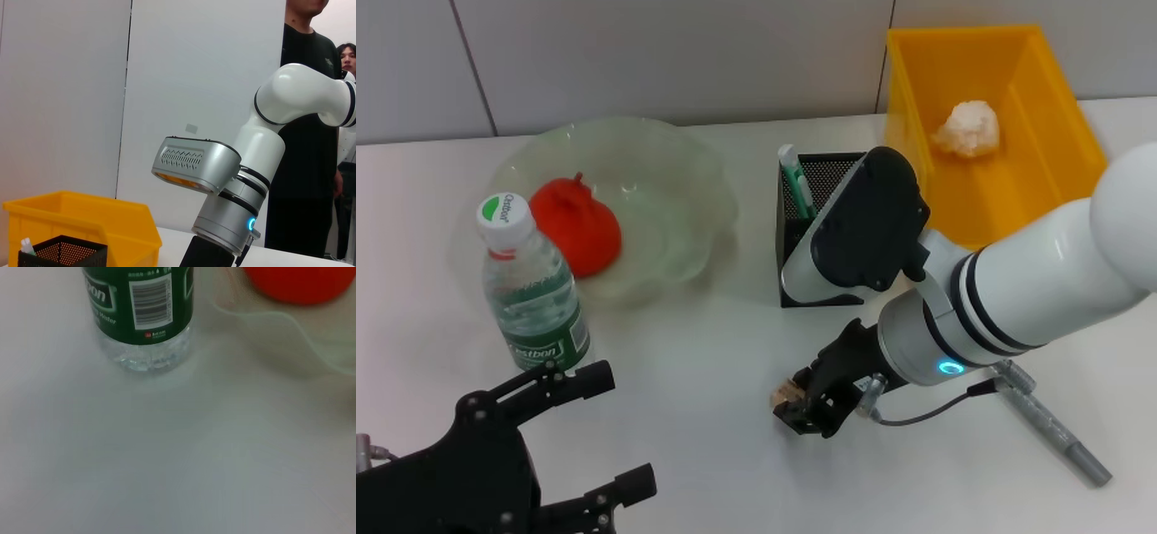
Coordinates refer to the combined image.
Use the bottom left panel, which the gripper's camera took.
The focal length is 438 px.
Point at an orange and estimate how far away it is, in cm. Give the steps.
Position in the image: (300, 278)
Edge pixels: (250, 281), (352, 281)
Apparent span = 352 − 250 = 102 px
Actual span ≈ 6.5 cm
Depth = focal length × actual span / apparent span = 438 × 6.5 / 102 = 27.9 cm
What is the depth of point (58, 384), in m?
0.27
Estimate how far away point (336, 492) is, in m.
0.23
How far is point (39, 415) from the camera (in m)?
0.26
